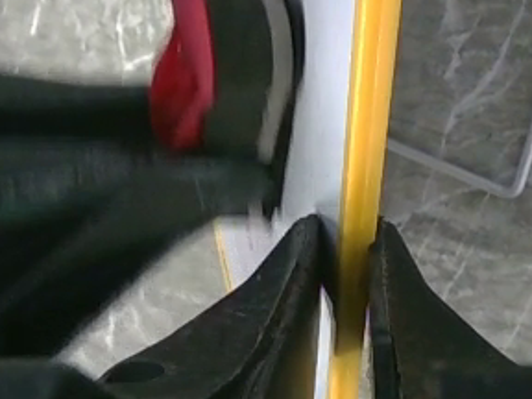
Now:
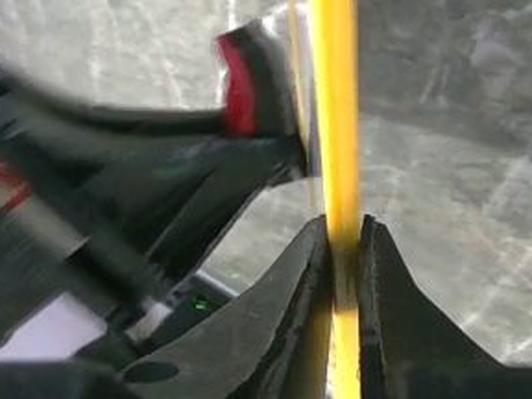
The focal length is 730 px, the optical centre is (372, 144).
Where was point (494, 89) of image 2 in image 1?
hidden
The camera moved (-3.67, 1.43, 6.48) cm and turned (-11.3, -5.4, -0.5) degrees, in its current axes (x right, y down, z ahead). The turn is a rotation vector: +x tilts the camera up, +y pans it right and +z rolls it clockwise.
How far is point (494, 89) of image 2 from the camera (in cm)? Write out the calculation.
In image 1: hidden, so can't triangulate
Depth by eye ≈ 31.1 cm
